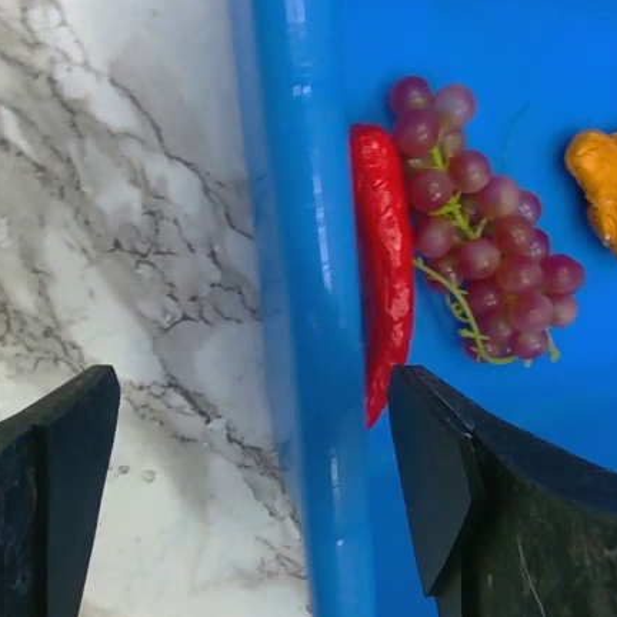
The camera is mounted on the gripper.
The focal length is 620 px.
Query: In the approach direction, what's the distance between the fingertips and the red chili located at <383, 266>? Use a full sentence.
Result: The along-axis distance from the fingertips to the red chili located at <383, 266> works out to 0.092 metres.
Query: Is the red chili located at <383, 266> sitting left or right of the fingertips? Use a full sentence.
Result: The lateral correction needed for the red chili located at <383, 266> is to the right.
